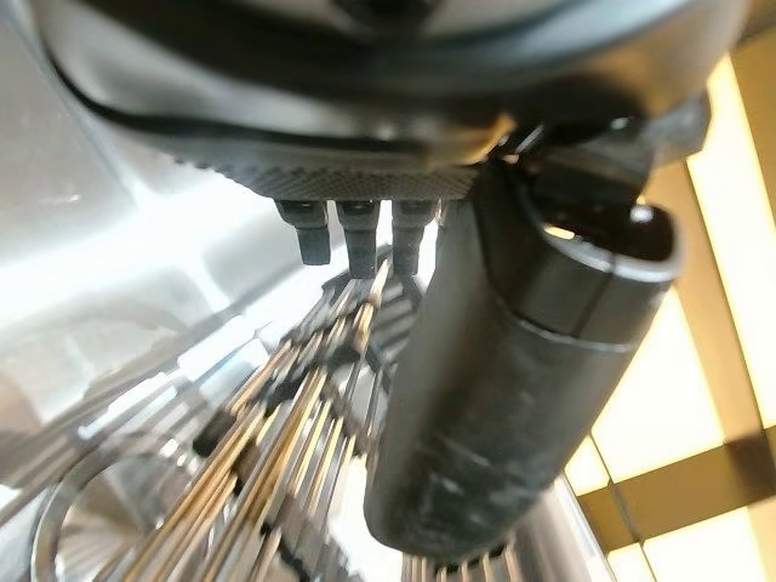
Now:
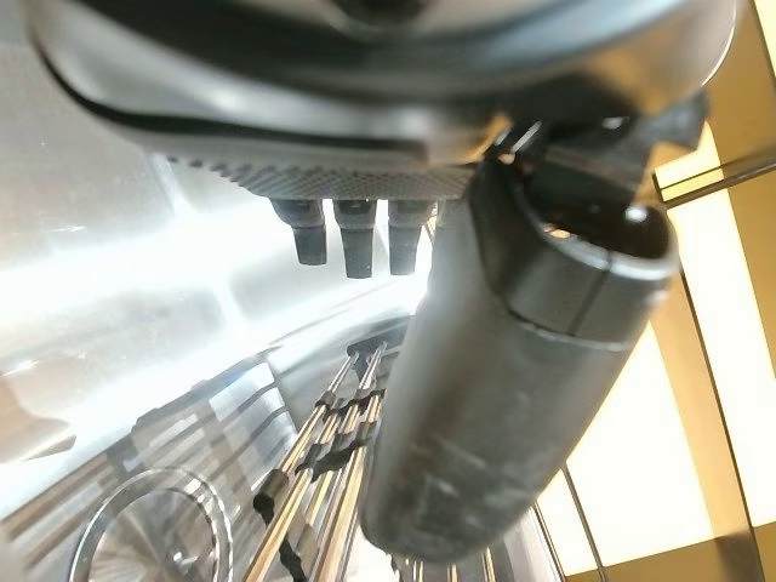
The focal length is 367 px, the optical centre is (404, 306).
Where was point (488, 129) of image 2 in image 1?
on the gripper
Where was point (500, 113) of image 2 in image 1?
on the gripper
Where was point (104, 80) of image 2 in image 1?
on the gripper
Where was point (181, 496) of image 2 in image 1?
[157, 460]
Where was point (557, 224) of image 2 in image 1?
on the gripper
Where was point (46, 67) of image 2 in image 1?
on the gripper
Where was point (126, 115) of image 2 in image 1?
on the gripper
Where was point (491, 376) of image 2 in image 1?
on the gripper
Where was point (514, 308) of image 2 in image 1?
on the gripper
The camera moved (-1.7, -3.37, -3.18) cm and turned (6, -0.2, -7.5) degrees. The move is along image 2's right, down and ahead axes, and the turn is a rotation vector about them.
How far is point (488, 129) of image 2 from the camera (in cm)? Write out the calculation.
Same point in image 1: it moves with the camera, so can't triangulate
Depth ≈ 5.5 cm
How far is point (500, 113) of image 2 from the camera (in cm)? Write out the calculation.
Same point in image 1: it moves with the camera, so can't triangulate
Depth ≈ 5.2 cm
